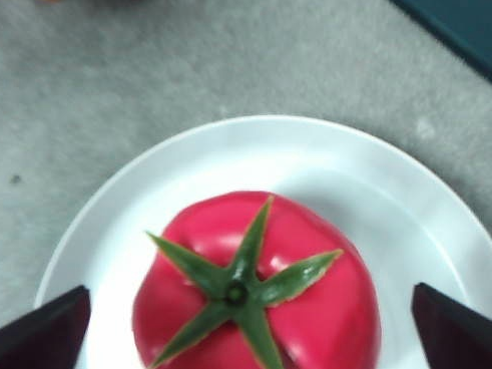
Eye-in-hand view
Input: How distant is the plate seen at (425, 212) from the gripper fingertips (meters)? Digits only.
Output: 0.089
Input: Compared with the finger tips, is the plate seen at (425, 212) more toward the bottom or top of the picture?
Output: top
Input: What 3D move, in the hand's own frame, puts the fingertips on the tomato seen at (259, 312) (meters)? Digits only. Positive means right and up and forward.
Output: 0.001, -0.003, -0.002
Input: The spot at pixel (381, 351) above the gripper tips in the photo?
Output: no
